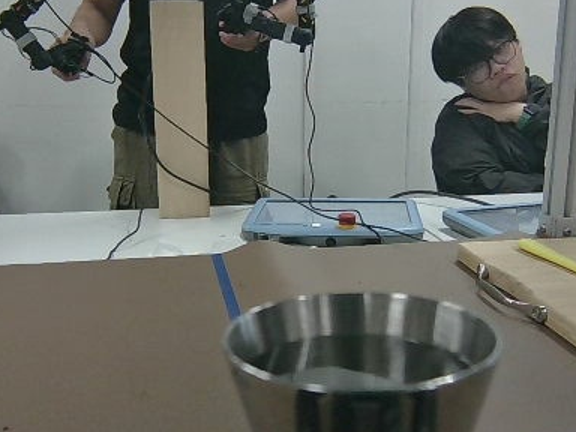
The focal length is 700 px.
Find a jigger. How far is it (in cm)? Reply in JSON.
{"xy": [338, 426], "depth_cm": 19.1}
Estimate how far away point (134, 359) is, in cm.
47.6
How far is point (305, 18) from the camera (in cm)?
136.6
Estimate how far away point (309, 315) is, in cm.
26.1
